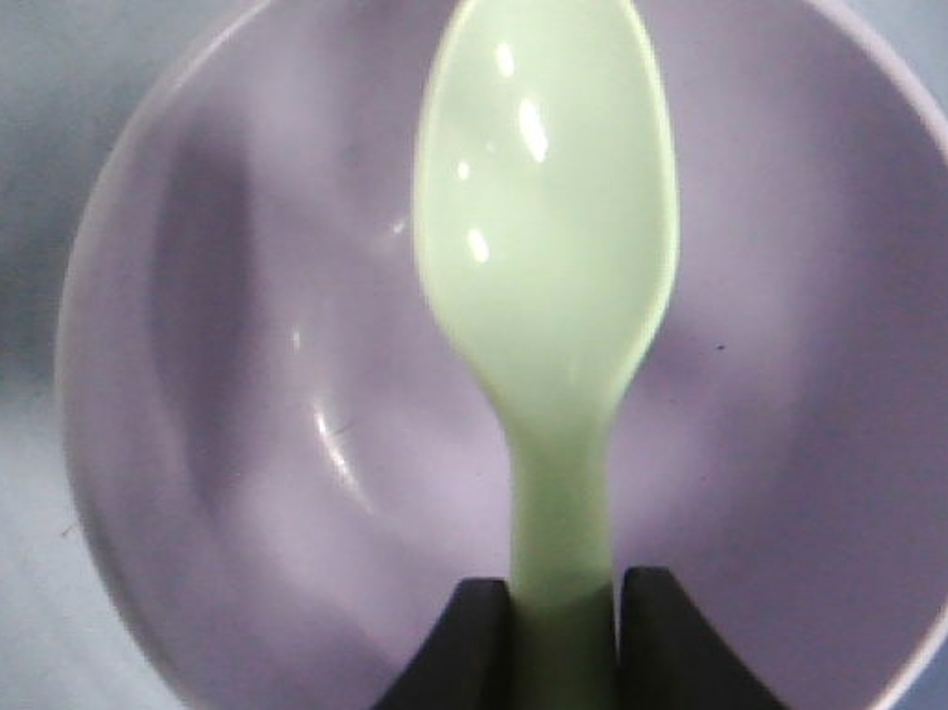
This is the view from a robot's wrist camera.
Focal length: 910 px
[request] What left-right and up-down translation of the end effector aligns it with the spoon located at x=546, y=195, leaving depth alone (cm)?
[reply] left by 0.2 centimetres, then up by 5.4 centimetres
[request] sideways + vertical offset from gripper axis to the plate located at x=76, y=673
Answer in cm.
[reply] left by 8.7 centimetres, then down by 3.5 centimetres
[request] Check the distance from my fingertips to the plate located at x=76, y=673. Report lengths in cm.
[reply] 10.1 centimetres
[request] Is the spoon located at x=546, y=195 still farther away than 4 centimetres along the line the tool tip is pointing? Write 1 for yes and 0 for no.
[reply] 0
